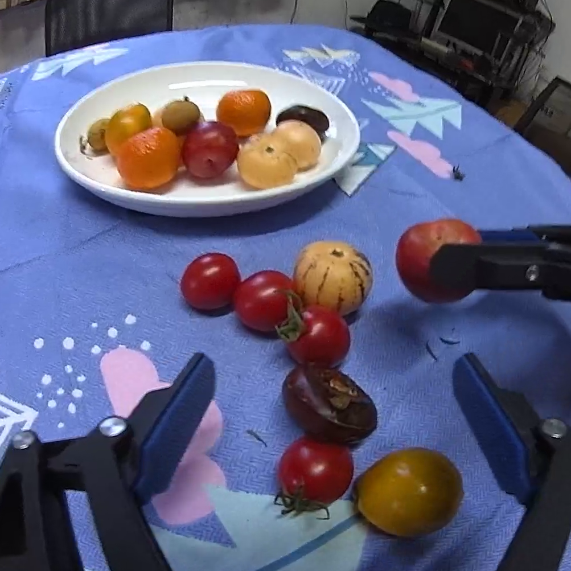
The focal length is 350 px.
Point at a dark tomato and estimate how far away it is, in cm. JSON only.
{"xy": [262, 296], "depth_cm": 16.1}
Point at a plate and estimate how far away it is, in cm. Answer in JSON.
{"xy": [205, 83], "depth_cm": 32.5}
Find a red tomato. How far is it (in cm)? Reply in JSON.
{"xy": [211, 278], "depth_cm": 16.4}
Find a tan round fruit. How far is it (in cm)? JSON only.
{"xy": [299, 140], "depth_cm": 24.6}
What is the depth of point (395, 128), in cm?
37.6
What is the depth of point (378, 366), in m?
0.176
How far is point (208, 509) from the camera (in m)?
0.109
